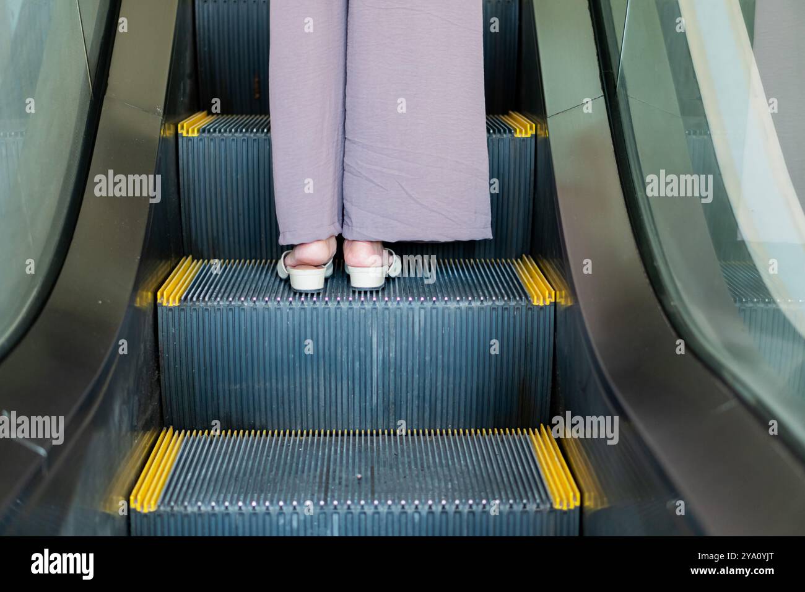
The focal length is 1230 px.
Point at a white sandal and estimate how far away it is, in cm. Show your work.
Position in the image: (305, 275)
Endpoints: (277, 270), (329, 276)
Size in the image = √((329 − 277)² + (276 − 270)²) = 52 px
Physical size ≈ 8.0 cm
Depth = focal length × physical size / size in the image = 1230 × 8.0 / 52 = 189.2 cm
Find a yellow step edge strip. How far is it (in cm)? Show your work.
Position in the image: (149, 469)
Endpoints: (132, 508), (168, 428)
Size in the image = √((168 − 132)² + (508 − 428)²) = 88 px
Physical size ≈ 12.3 cm
Depth = focal length × physical size / size in the image = 1230 × 12.3 / 88 = 171.9 cm
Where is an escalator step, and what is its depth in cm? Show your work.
Position in the image: (355, 485)
Endpoints: (136, 485), (574, 482)
Size in the image = √((574 − 136)² + (485 − 482)²) = 438 px
Physical size ≈ 60.3 cm
Depth = focal length × physical size / size in the image = 1230 × 60.3 / 438 = 169.3 cm
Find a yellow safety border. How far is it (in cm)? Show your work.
Position in the image: (555, 470)
Endpoints: (537, 430), (571, 509)
Size in the image = √((571 − 537)² + (509 − 430)²) = 86 px
Physical size ≈ 12.0 cm
Depth = focal length × physical size / size in the image = 1230 × 12.0 / 86 = 171.6 cm
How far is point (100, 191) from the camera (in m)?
1.778
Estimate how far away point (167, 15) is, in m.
2.042
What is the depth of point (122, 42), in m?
1.970
